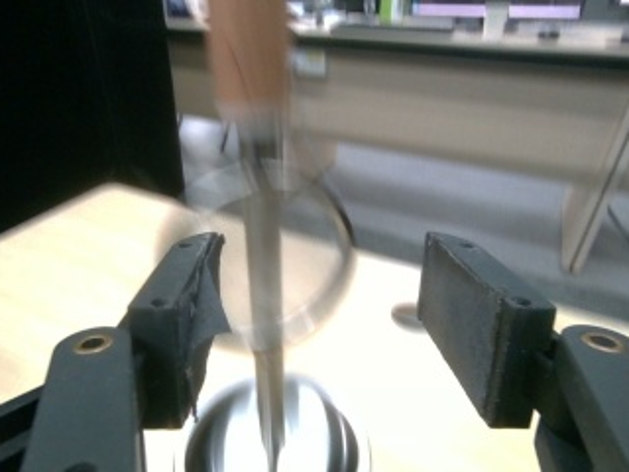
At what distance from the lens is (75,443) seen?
0.153 ft

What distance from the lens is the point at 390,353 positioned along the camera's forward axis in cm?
41.2

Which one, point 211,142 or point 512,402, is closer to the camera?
point 512,402

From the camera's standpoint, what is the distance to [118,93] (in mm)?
1273

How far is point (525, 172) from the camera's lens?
1.480 metres

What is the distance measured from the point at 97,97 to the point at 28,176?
313mm

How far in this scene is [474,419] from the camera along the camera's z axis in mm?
354

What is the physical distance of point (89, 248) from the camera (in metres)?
0.544

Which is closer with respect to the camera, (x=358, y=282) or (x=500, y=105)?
(x=358, y=282)

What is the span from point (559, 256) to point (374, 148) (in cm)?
80.6

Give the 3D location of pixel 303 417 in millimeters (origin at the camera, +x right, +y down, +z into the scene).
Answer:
(-9, 145, 341)

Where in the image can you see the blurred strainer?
(285, 256)

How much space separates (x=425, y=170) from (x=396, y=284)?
1.927 metres

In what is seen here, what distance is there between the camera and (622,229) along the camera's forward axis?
1.807m

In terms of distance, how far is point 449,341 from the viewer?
0.095 metres

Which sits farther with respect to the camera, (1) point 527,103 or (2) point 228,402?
(1) point 527,103

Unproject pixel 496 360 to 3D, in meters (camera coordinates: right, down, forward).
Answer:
(0.032, 0.022, 0.078)

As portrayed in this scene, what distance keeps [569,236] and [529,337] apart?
177.0 cm
